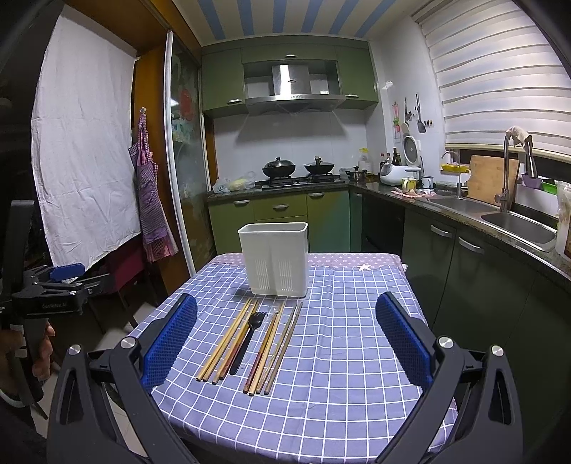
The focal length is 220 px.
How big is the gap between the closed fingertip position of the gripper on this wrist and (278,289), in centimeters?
37.3

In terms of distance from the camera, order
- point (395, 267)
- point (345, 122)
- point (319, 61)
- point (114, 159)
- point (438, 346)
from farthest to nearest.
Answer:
point (345, 122) > point (319, 61) > point (114, 159) > point (395, 267) > point (438, 346)

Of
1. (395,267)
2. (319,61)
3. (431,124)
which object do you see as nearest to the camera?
(395,267)

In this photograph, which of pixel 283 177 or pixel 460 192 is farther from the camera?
pixel 283 177

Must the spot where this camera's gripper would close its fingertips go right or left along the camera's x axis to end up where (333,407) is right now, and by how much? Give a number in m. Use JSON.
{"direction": "right", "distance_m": 0.065}

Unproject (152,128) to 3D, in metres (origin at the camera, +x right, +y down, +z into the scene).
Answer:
(-0.888, -0.726, 1.169)

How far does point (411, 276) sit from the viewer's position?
103.8 cm

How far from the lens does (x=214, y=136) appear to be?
2.187 metres

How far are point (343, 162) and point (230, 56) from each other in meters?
1.706

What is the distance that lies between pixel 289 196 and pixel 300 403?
176.6cm

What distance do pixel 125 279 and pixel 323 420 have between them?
1515 millimetres

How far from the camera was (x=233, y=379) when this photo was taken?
0.914ft

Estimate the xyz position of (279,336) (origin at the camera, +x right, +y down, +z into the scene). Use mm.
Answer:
(-8, 183, 370)

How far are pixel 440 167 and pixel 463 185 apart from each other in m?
0.338

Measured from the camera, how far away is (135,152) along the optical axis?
1167 millimetres

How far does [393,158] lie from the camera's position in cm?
178.0

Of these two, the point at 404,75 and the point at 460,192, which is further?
the point at 404,75

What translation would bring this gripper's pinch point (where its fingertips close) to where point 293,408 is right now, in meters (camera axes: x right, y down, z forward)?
(0.012, 0.193, 0.098)

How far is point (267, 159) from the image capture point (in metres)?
2.309

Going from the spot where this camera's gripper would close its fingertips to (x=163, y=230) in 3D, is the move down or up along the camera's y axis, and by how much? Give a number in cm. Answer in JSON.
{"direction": "up", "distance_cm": 7.0}

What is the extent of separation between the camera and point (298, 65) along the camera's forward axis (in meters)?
1.739

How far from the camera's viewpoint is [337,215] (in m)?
1.985

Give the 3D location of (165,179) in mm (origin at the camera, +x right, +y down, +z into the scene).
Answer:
(-785, -375, 1279)

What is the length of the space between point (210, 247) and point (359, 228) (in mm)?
1333

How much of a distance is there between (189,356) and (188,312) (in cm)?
30.7

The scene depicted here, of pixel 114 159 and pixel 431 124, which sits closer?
pixel 114 159

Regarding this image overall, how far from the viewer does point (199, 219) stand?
1.717m
